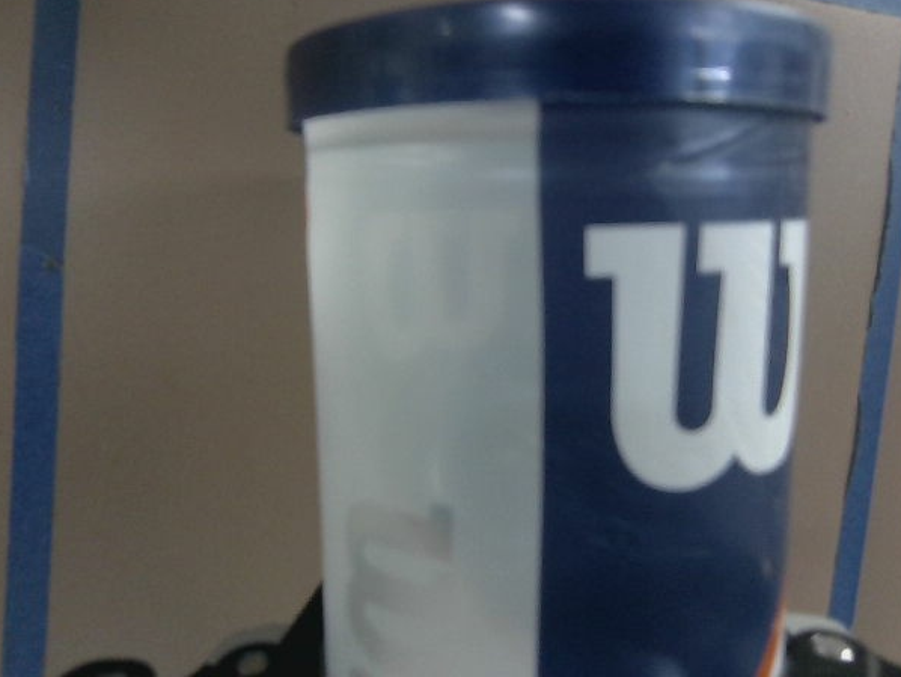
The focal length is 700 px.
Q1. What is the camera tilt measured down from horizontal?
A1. 77 degrees

